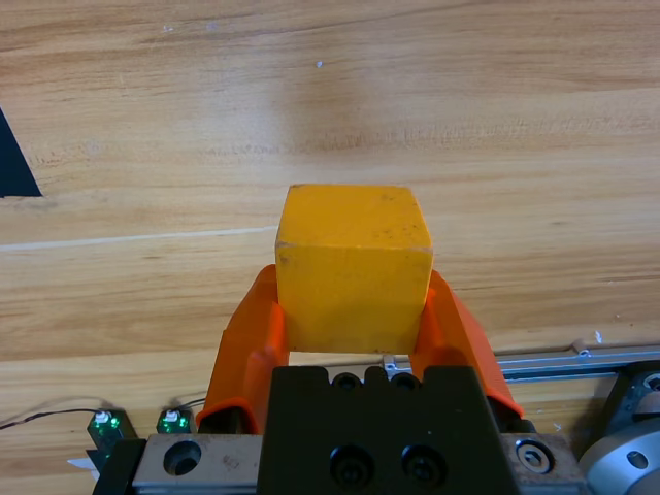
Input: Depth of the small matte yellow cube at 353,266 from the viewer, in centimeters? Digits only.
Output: 11.1
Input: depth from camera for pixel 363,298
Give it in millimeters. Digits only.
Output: 117
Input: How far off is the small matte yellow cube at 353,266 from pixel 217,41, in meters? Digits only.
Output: 0.129
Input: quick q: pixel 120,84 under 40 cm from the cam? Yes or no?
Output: yes
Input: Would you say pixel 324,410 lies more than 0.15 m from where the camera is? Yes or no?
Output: no
